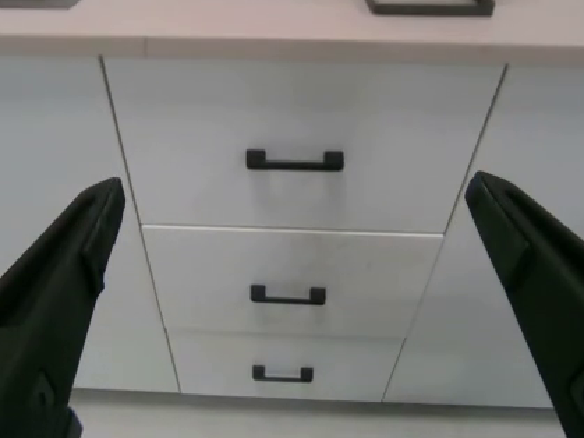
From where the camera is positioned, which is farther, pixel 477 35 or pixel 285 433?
pixel 285 433

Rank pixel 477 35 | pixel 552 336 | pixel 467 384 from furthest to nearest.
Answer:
1. pixel 467 384
2. pixel 477 35
3. pixel 552 336

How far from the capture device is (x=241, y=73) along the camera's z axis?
1.360ft

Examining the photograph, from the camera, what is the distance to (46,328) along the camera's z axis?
80 millimetres

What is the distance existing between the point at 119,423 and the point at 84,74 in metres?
0.675

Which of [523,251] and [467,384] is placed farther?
[467,384]

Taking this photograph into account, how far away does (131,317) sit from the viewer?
0.648 m

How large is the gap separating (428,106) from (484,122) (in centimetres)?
6.2

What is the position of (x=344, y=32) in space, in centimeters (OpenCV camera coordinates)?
(4.5, -16.1, 39.8)

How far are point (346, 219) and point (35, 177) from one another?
35.2cm

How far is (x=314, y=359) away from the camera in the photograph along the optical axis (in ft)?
2.392

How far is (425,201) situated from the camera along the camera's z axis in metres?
0.522

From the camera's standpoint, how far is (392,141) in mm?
469

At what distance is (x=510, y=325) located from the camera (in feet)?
2.231

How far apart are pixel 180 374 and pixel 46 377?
0.726 metres

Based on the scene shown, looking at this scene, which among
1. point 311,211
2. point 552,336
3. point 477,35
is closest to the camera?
point 552,336

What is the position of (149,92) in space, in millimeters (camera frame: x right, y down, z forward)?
(-135, -119, 424)

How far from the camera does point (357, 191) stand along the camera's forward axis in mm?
510

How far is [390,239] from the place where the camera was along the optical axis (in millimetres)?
559

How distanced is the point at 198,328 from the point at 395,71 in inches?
17.71

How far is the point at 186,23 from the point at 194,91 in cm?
6.0

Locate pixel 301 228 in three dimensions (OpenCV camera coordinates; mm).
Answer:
(11, 11, 545)
